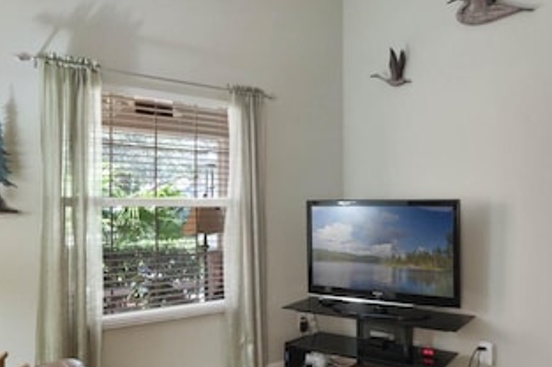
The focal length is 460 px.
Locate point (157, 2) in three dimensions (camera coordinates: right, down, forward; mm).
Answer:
(-753, -1180, 3287)

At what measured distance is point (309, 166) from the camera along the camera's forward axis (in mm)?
3789

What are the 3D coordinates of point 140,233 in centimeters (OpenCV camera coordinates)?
(-89, 35, 324)

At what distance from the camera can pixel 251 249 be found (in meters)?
3.40

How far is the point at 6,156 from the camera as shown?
280 centimetres

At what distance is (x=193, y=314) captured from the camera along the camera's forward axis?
3.30 metres

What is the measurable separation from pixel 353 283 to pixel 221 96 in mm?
1639

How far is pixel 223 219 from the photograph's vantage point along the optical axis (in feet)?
11.4

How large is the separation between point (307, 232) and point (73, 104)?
68.0 inches

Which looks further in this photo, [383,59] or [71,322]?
[383,59]

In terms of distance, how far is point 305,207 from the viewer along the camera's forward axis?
12.1 feet

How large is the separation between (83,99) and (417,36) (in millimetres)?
2262

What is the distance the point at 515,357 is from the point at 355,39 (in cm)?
270

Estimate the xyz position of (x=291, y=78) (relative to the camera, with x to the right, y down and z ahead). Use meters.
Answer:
(0.15, -0.82, 3.76)

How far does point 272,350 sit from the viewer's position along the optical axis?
11.6ft

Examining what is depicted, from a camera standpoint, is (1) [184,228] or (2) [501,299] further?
(1) [184,228]

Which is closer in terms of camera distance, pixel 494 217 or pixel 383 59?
pixel 494 217

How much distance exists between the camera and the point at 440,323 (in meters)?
2.71

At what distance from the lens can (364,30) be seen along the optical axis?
3817 mm

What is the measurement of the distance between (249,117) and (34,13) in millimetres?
1399

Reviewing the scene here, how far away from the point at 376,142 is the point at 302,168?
0.63 meters
